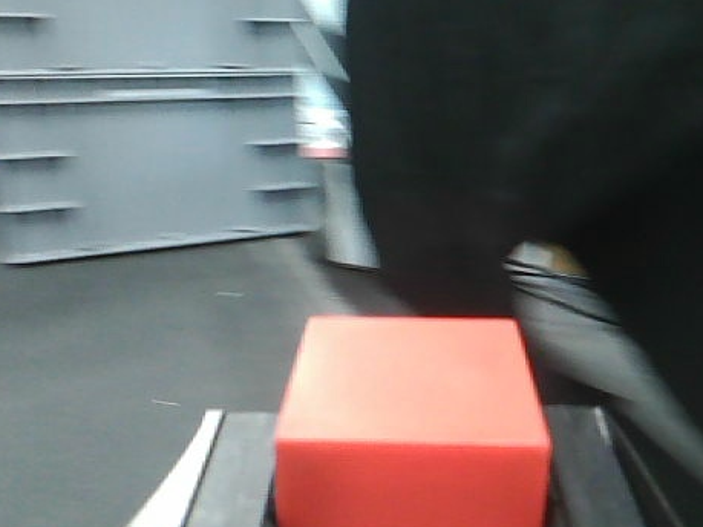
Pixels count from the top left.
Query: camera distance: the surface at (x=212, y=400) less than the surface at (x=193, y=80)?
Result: yep
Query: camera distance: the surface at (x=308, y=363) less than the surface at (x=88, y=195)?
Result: yep
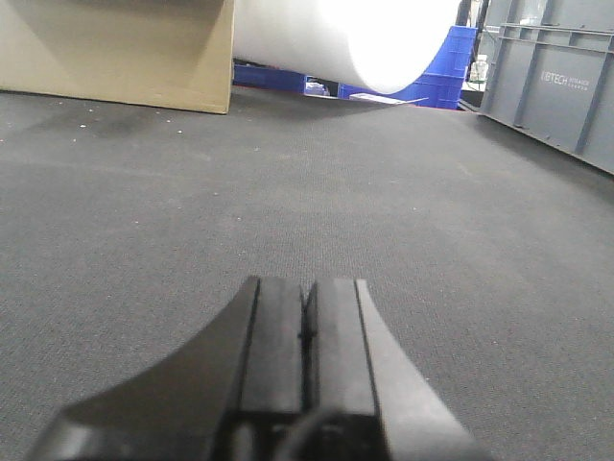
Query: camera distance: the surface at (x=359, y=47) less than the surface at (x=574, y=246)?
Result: nope
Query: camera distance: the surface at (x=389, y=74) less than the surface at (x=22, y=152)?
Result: nope
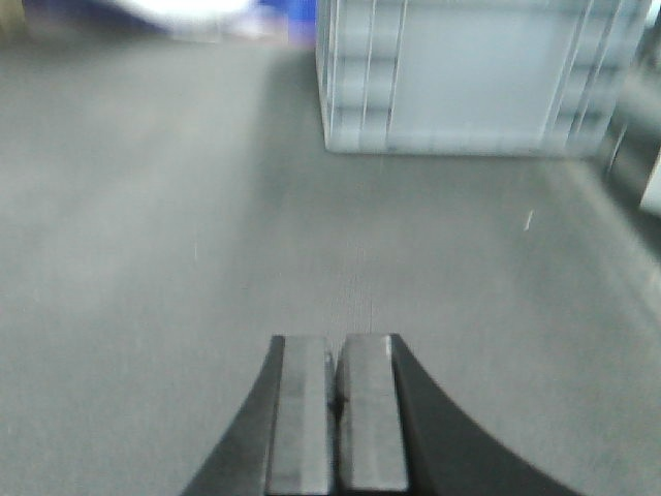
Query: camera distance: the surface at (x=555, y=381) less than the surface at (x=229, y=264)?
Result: yep
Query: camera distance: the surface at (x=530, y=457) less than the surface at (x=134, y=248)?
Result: yep
